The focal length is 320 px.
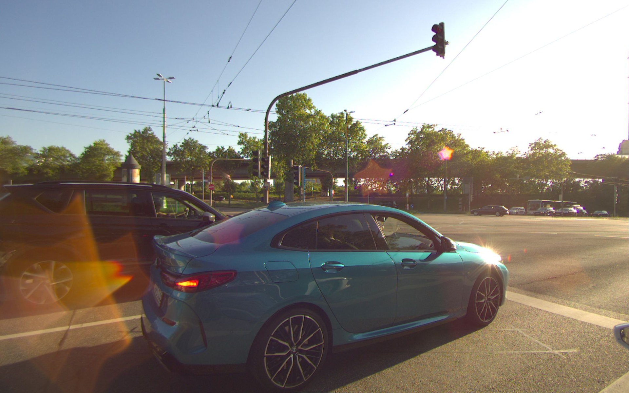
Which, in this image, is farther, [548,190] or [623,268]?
[548,190]

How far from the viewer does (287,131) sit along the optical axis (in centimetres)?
4575

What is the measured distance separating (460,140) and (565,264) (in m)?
78.6

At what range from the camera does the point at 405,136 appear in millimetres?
75457

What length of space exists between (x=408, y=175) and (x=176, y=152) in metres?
52.7

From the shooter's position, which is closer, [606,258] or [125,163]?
[606,258]

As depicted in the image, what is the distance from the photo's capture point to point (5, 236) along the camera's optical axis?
396 cm

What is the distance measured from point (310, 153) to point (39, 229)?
5514 cm

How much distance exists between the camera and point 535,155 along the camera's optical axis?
79113 millimetres

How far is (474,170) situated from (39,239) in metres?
71.3

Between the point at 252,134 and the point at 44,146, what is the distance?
201 feet

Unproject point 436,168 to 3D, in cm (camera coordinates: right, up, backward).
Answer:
(2479, 605, -6667)

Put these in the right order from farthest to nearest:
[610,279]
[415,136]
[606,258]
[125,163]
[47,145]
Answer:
[47,145] > [415,136] > [125,163] > [606,258] > [610,279]

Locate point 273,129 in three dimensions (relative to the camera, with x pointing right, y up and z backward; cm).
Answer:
(-686, 1036, -5033)

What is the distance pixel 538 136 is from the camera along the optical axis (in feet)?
260

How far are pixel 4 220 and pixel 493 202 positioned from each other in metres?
82.0

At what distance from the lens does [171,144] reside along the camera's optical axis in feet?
242

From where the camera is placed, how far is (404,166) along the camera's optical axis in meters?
72.8

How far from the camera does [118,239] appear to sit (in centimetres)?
463

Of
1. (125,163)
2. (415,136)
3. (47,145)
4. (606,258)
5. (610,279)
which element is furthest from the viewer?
(47,145)

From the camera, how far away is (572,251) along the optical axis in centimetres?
966

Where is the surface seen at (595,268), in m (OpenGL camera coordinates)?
(6.29, -1.52, -7.29)

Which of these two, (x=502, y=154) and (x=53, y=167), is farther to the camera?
(x=53, y=167)
